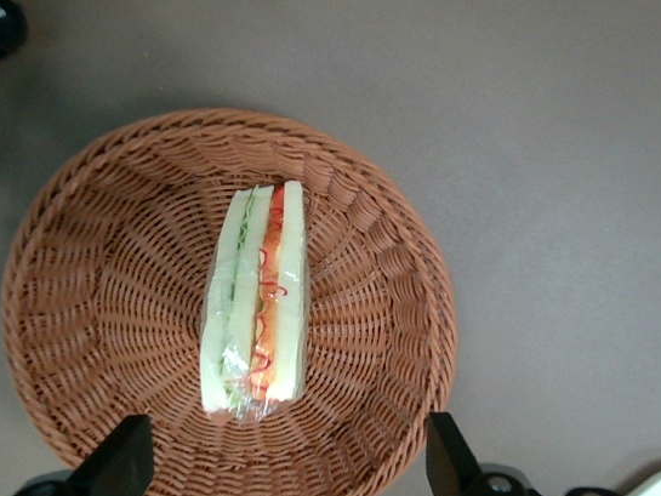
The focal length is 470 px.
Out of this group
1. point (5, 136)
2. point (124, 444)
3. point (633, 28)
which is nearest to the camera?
point (124, 444)

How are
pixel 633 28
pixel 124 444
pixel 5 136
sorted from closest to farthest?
pixel 124 444 → pixel 633 28 → pixel 5 136

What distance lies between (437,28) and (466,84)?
41 millimetres

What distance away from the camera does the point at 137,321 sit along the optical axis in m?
0.35

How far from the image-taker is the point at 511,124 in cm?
32.3

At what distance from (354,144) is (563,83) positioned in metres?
0.15

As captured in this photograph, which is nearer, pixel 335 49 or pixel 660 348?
pixel 335 49

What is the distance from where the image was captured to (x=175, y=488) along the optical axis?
0.34 metres

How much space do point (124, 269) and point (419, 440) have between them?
236mm

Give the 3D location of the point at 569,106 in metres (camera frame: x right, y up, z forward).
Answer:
(0.164, 0.098, 0.320)

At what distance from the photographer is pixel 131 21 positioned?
32.4 centimetres

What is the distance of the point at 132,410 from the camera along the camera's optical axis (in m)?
0.36

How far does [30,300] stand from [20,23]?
0.585 feet

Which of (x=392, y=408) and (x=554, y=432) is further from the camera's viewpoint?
(x=554, y=432)

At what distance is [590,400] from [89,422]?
379 mm

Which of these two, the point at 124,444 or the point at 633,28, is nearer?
the point at 124,444

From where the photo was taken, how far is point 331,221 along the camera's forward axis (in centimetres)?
32.8

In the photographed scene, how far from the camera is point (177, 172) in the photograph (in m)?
0.32

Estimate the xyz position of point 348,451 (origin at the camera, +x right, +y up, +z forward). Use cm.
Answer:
(1.3, -15.0, 33.8)

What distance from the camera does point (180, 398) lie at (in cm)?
35.6

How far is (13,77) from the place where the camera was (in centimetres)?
33.4

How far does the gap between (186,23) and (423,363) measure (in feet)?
0.91

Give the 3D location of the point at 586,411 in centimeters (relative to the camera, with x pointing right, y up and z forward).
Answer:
(20.4, -13.0, 35.9)
